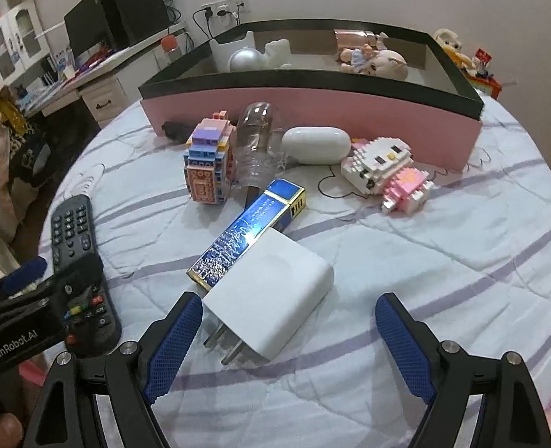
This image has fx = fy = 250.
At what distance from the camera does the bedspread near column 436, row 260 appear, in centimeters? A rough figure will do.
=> It's about 11 centimeters away.
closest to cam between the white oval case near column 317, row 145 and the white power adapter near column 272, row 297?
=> The white power adapter, by the look of it.
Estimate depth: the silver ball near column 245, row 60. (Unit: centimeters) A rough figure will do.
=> It's roughly 22 centimeters from the lens.
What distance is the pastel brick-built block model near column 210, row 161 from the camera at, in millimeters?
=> Roughly 132 millimeters.
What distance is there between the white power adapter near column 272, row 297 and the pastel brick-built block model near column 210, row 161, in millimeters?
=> Just about 78 millimeters.
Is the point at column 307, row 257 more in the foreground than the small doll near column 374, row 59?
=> Yep.
